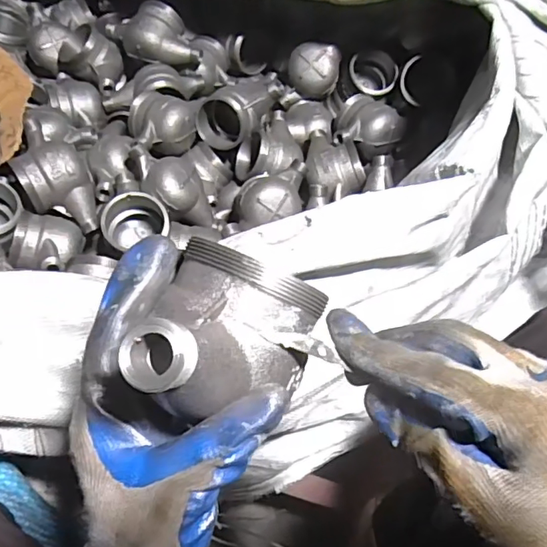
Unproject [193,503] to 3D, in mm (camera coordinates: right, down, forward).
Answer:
(-32, 92, 209)

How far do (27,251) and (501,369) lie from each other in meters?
0.572

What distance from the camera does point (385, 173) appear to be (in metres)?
0.685

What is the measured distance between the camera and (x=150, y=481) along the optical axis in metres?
0.213

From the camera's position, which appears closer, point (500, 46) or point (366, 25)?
point (500, 46)

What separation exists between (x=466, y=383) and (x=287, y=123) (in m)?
0.670

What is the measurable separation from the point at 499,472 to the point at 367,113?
63.8 cm

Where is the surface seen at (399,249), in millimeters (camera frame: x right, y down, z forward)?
(104, -20, 429)

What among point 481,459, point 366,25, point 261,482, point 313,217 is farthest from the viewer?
point 366,25

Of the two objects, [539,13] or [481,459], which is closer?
[481,459]

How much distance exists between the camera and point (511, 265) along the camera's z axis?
0.564 metres

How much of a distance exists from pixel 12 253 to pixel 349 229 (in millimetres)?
422

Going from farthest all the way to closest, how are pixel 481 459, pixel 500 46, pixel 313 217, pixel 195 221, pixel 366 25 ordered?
1. pixel 366 25
2. pixel 195 221
3. pixel 500 46
4. pixel 313 217
5. pixel 481 459

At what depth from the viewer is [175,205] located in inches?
26.78

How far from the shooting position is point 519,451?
196 millimetres

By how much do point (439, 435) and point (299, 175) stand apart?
19.98 inches

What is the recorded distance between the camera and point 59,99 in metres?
0.762

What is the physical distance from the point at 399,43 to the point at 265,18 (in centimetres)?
24.0

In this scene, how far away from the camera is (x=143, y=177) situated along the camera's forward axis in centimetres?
68.1

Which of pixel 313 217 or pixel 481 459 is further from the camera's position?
pixel 313 217

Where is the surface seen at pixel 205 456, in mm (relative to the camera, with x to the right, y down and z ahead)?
(-27, 74, 210)

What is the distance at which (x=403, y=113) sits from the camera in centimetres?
80.3

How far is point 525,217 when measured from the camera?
0.539 metres
